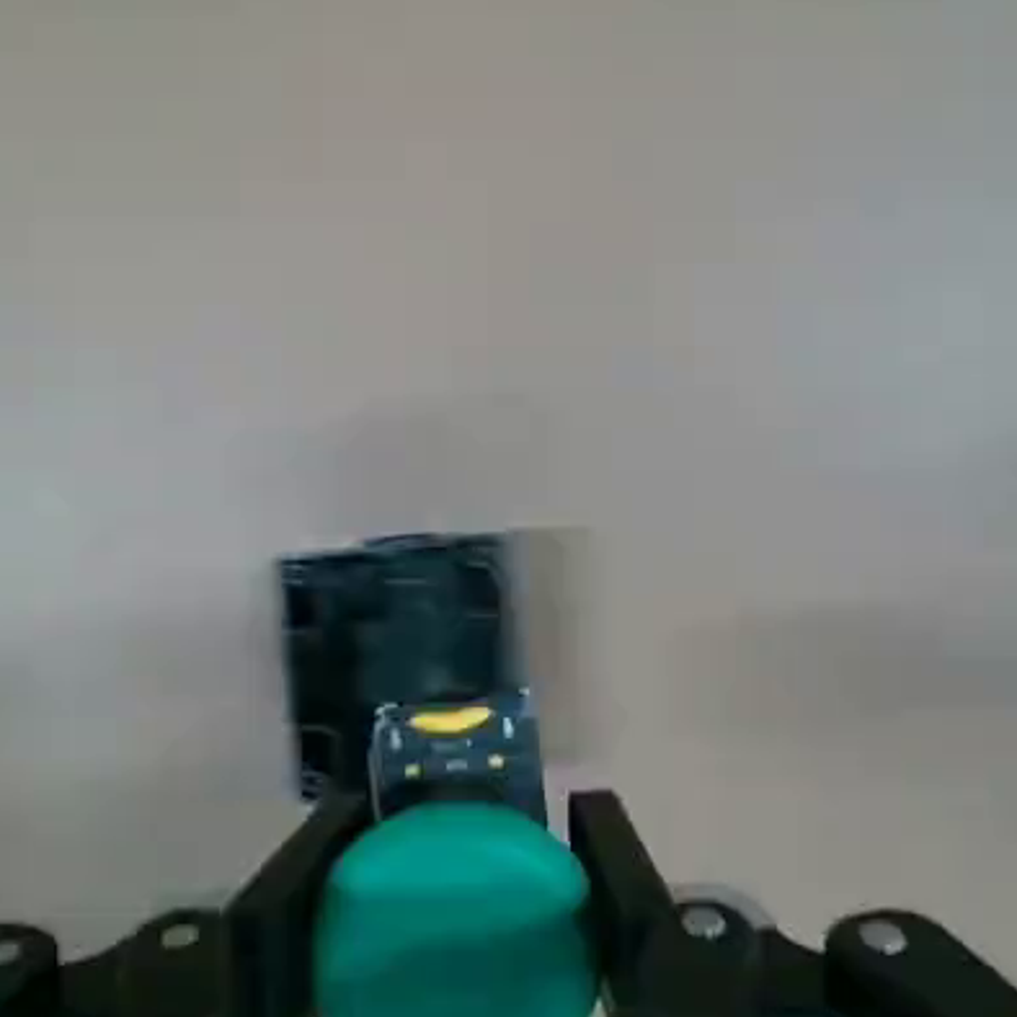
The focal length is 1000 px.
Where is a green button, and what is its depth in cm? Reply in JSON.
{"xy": [458, 984], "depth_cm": 12.8}
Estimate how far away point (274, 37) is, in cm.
34.0
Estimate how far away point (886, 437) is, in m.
0.32
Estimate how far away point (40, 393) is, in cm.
34.4
